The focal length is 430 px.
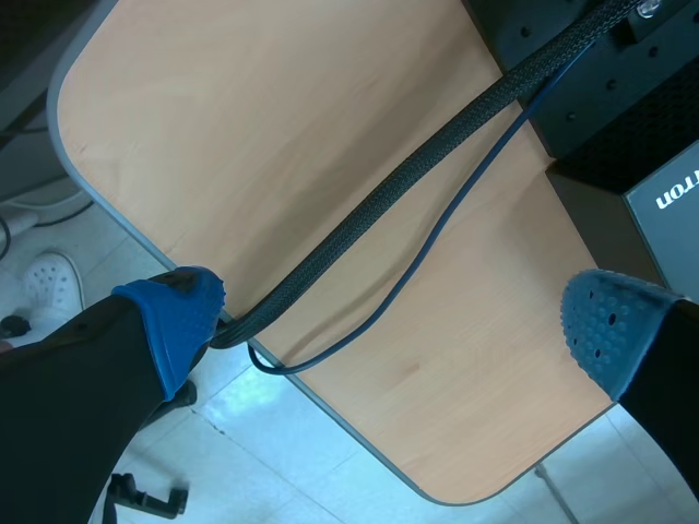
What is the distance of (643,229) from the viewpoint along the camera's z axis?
22.6 cm

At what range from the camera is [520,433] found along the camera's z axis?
372mm

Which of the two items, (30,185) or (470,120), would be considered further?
(30,185)

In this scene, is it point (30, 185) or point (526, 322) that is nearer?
point (526, 322)

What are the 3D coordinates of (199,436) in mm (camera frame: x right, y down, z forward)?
(-399, 431, 1109)

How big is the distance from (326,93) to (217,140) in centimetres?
6.9

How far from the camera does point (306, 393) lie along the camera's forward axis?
328mm

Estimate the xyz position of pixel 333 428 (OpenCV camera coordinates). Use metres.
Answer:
(-0.052, 0.425, 1.151)

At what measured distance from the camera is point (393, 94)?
254 millimetres

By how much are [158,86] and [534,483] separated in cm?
155.1

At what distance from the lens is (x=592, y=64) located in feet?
0.836

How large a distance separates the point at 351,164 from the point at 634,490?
1.744m

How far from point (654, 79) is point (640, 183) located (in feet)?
0.317

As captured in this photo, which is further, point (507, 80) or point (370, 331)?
point (370, 331)

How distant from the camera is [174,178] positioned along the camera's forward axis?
25.6cm

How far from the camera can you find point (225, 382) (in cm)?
105.8

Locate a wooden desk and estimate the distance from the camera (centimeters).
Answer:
(273, 131), 25.3 centimeters

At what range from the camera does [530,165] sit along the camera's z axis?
0.922 feet
